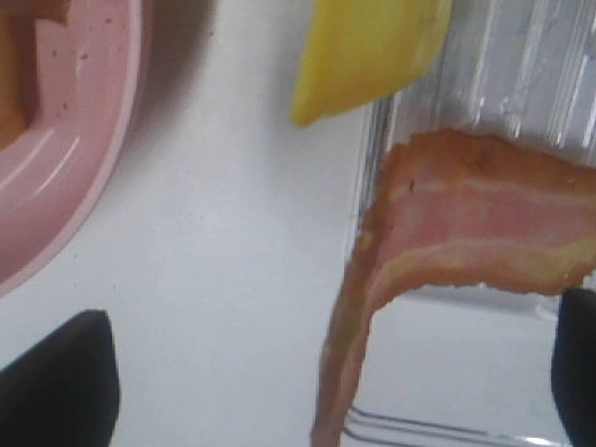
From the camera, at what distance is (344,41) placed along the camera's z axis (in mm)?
97

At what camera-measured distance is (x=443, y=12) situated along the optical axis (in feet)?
0.452

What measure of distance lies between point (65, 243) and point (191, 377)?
0.260 ft

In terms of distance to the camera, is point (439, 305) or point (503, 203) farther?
point (439, 305)

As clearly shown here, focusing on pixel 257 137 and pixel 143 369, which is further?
pixel 143 369

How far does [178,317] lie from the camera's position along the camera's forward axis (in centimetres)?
22.5

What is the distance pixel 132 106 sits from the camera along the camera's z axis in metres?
0.159

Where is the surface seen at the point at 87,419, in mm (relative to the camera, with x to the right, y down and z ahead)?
(-34, 31, 111)

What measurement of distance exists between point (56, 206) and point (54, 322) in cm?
5.9

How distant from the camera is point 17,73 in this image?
175mm

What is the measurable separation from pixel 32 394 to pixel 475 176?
0.409 ft

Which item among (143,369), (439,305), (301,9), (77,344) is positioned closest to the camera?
(77,344)

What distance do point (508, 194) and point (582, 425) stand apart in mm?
80

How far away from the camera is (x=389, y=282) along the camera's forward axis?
178 millimetres

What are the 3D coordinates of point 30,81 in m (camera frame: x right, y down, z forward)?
(-0.072, -0.039, 0.181)

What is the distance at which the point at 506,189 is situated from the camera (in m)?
0.178

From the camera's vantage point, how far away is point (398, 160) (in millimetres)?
171

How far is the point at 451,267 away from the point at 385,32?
9.3cm

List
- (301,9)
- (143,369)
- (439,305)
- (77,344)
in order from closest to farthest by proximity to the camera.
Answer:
1. (77,344)
2. (301,9)
3. (439,305)
4. (143,369)

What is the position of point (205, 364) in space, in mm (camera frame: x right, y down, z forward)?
(-32, 48, 233)

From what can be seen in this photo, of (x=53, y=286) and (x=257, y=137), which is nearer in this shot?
(x=257, y=137)

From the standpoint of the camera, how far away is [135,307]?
226 millimetres

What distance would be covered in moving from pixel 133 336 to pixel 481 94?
0.460 feet
